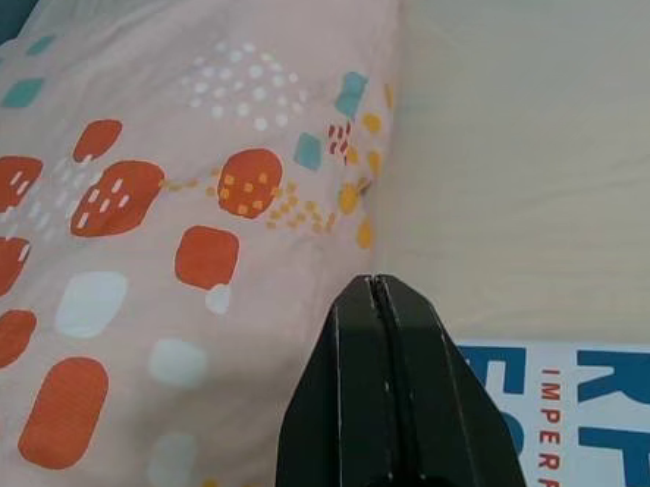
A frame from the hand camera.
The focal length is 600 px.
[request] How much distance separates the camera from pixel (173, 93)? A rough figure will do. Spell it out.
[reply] Twenty-eight centimetres
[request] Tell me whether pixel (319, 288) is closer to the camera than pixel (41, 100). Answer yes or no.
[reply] Yes
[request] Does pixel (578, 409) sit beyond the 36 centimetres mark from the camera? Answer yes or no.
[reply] No
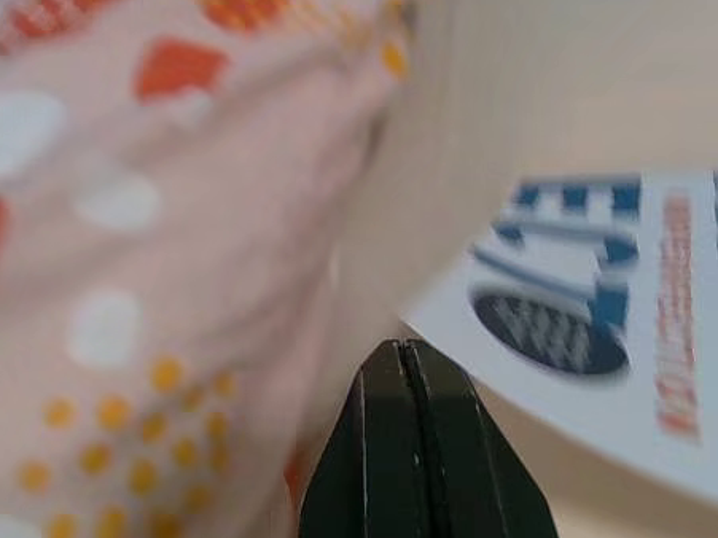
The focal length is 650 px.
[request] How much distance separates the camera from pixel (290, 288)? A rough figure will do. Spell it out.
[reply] Twenty-one centimetres
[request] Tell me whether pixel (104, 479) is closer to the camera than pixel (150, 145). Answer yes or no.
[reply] Yes
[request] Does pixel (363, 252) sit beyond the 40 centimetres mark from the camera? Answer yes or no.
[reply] No
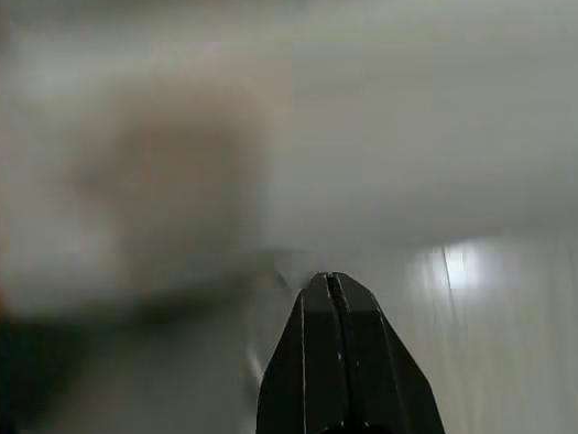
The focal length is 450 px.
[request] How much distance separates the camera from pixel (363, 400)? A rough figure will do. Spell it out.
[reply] Seven centimetres
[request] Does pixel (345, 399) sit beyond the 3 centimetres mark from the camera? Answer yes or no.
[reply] Yes
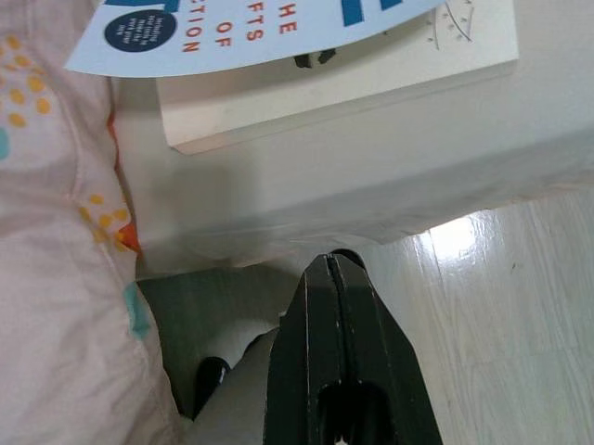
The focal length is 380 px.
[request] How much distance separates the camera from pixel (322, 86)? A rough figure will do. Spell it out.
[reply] Twenty centimetres
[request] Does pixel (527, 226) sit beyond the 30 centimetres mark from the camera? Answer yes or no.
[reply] Yes
